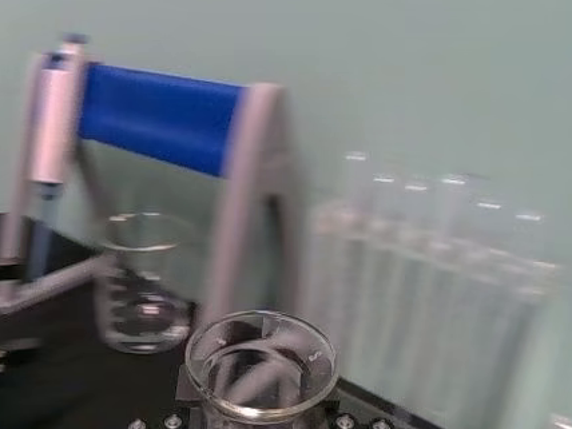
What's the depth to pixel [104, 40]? About 584 mm.
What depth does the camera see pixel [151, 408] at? Close to 439 mm.
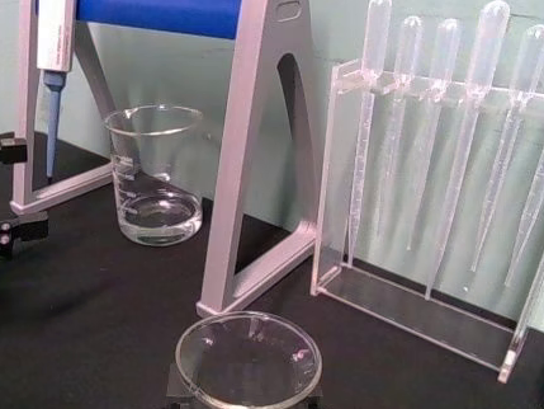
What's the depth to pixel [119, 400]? About 312 mm.
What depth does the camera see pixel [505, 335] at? Close to 386 mm.
